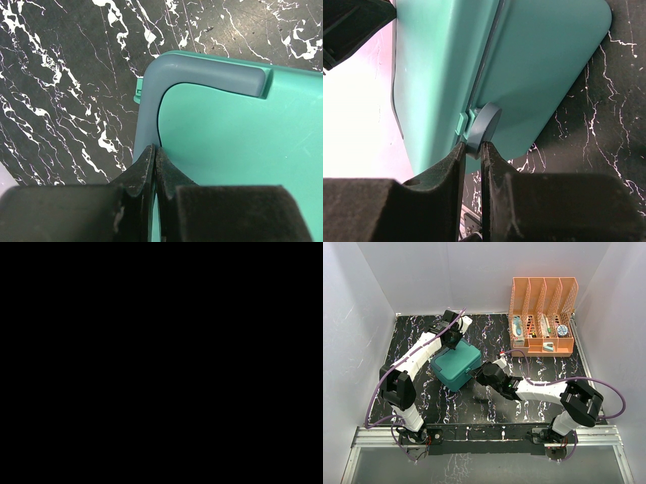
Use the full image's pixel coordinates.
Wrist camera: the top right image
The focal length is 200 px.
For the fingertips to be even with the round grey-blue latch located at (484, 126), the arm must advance 0.2 in.
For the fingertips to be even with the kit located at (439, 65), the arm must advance 1.0 in.
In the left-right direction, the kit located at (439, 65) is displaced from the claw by 0.8 in to the left.
